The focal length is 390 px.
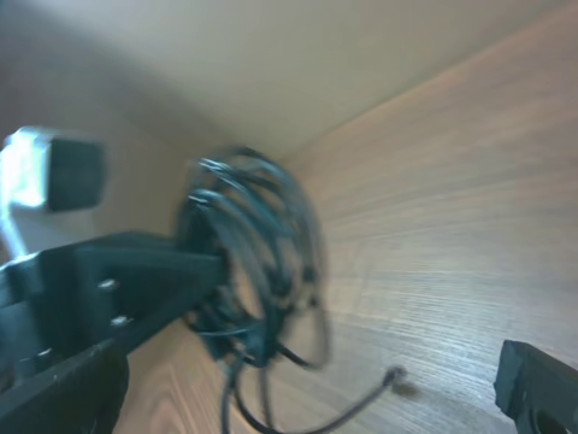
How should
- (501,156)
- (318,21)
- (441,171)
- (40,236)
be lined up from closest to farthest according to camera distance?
(40,236)
(501,156)
(441,171)
(318,21)

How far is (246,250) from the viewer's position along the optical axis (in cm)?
19.2

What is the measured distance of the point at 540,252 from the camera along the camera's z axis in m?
0.260

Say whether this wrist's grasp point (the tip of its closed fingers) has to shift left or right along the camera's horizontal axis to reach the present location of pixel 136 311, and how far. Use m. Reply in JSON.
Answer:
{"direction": "left", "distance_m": 0.085}

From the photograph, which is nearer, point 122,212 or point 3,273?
point 3,273

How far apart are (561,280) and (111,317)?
26.7cm

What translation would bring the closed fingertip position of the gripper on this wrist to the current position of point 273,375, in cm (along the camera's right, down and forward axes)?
(-2.4, 15.2, 36.8)

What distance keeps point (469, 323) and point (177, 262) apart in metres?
0.210

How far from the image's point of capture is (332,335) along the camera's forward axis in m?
0.409

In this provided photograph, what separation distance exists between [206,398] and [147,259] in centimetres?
45.0

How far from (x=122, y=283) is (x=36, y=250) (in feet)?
0.162

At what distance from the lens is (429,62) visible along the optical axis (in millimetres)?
562

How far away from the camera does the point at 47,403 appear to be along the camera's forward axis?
0.230ft

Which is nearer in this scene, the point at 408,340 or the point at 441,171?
the point at 408,340

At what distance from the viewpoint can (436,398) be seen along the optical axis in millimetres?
266

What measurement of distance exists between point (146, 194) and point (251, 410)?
2.160 feet

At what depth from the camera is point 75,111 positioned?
941 mm

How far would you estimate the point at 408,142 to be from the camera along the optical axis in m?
0.507

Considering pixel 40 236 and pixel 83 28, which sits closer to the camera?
pixel 40 236

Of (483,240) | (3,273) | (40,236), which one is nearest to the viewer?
(3,273)

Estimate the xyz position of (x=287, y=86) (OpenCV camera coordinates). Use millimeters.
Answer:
(-2, -256, 767)

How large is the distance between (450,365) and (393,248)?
0.502 ft

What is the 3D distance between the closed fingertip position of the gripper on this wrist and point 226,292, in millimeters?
121

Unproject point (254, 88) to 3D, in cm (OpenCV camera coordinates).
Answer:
(-6.9, -26.8, 82.0)

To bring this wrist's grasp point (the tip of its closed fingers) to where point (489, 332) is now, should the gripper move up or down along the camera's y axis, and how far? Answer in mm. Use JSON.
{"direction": "down", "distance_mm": 45}

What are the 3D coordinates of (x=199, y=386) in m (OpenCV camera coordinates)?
(-0.140, 0.267, 0.628)

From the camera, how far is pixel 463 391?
253 millimetres
